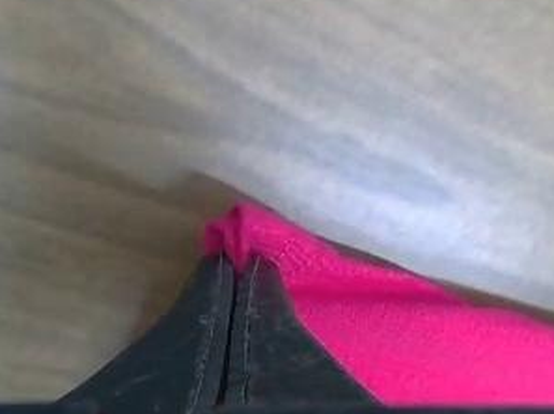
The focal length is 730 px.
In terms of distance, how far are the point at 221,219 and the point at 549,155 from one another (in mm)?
84

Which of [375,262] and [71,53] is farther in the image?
[375,262]

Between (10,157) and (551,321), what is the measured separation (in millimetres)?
141

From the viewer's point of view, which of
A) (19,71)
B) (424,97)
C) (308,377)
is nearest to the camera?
(308,377)

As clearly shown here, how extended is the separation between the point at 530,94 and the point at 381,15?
1.73 inches

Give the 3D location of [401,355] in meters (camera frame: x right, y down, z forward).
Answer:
(0.031, 0.037, 0.183)

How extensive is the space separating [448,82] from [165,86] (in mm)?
66

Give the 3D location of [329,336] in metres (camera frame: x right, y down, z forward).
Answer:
(0.012, 0.031, 0.175)

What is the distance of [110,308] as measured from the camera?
0.519 feet

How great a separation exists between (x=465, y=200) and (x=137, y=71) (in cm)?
8.4

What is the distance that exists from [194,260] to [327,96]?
46 millimetres

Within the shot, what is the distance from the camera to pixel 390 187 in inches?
6.72

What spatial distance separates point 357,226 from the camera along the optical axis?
171 millimetres

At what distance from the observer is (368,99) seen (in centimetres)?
16.4

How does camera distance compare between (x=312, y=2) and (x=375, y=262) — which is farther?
(x=375, y=262)

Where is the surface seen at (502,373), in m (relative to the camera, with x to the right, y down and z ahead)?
(0.059, 0.044, 0.193)

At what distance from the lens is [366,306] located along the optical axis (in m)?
0.175

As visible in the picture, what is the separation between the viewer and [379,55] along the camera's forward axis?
16.2cm

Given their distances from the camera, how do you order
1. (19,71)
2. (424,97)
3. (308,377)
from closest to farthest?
1. (308,377)
2. (19,71)
3. (424,97)

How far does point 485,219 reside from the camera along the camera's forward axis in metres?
0.180

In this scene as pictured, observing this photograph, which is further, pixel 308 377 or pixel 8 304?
pixel 8 304

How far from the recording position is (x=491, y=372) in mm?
192

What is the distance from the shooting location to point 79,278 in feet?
0.507
